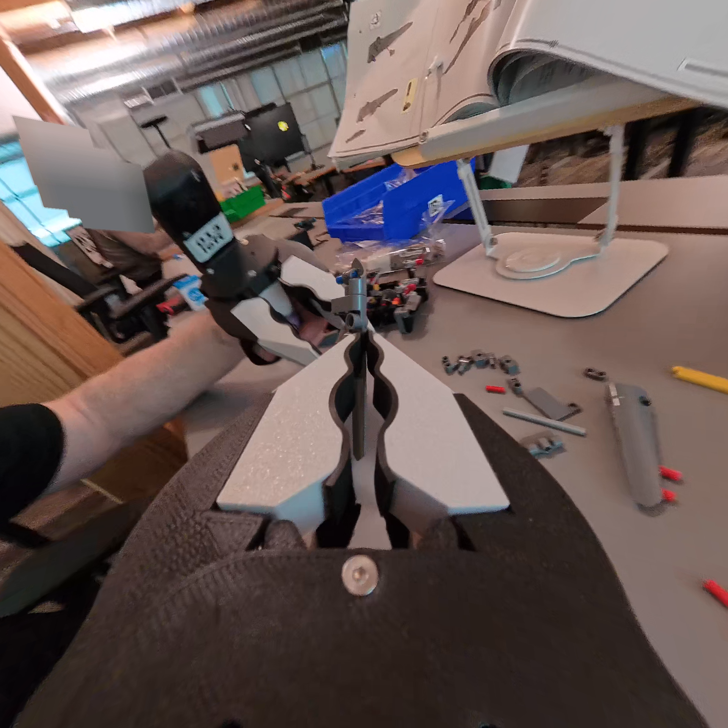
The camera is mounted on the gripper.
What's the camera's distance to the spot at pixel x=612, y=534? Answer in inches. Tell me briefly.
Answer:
I'd say 6.7 in.
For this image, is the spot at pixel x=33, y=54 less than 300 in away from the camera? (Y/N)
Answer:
Y.
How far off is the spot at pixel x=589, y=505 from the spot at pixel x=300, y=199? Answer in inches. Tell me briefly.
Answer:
Around 199.5 in.
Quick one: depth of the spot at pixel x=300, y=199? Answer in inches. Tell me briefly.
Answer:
The spot at pixel x=300, y=199 sits about 175.7 in away.
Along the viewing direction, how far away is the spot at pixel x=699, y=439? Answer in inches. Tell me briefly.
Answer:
Roughly 7.5 in from the viewpoint.
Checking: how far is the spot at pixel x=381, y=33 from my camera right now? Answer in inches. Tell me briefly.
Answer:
I'd say 15.7 in.
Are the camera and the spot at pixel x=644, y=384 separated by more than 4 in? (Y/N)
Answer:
Y.
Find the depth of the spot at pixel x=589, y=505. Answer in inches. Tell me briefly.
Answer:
Its depth is about 7.2 in.
